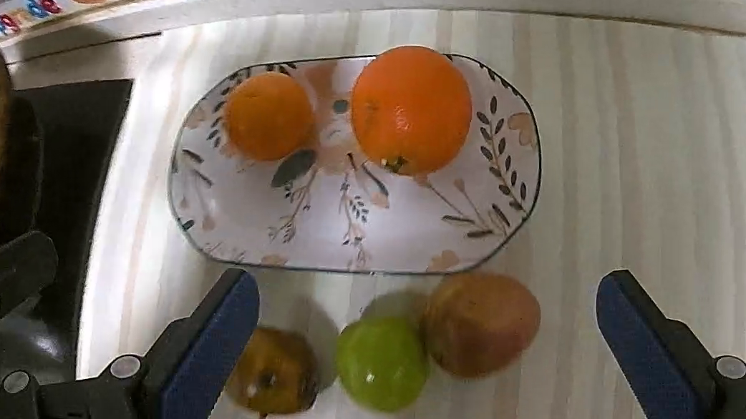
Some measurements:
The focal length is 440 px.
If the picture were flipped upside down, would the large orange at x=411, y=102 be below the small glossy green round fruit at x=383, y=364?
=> yes
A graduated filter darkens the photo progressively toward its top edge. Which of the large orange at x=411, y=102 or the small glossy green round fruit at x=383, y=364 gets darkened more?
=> the large orange
